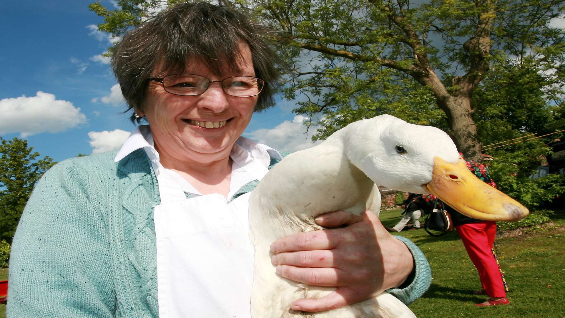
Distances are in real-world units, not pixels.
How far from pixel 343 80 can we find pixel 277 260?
25.6ft

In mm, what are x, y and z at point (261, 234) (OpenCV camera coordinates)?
(-87, 308, 1421)

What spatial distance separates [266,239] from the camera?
141 centimetres

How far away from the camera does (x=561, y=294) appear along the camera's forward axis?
489 cm

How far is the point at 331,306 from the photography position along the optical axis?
126cm

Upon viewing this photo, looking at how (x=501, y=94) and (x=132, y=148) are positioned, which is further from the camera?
(x=501, y=94)

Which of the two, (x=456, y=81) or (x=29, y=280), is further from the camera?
(x=456, y=81)

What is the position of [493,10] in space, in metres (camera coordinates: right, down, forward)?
(5.44, -3.82, 8.98)

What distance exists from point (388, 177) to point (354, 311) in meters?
0.55

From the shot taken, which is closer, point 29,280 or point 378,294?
point 29,280

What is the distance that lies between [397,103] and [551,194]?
4997 mm

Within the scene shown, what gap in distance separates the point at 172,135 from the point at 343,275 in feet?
3.22

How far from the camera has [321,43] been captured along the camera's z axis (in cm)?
1033

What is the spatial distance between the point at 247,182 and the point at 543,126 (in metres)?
22.7

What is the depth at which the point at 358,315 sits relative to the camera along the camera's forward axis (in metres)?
1.27

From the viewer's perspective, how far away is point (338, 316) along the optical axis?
1245 millimetres

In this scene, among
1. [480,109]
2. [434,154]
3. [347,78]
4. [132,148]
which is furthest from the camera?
[480,109]

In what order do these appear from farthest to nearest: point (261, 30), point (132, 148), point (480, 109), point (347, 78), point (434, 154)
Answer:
point (480, 109) > point (347, 78) > point (261, 30) > point (132, 148) > point (434, 154)

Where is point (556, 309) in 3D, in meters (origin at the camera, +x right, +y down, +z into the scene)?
(3.49, 1.92, 4.43)

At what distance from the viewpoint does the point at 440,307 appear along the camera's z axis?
197 inches

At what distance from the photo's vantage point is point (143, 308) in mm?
1221

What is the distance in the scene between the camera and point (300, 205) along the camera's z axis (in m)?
1.30

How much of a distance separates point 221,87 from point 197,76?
12 centimetres
